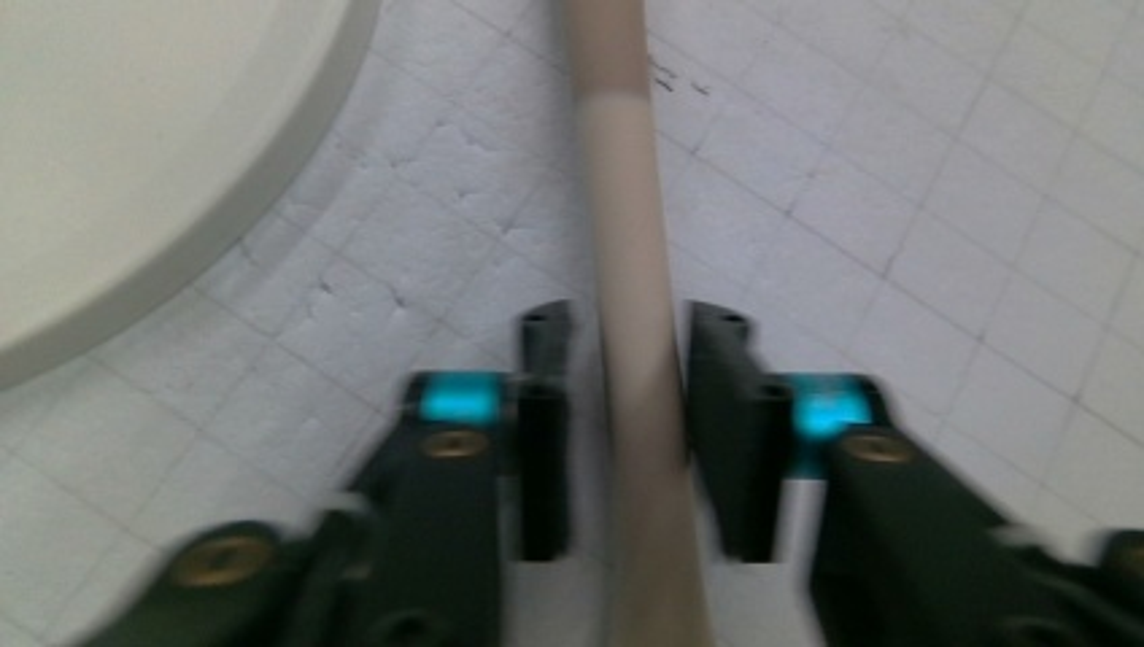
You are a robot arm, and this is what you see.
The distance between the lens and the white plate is 10.4 centimeters.
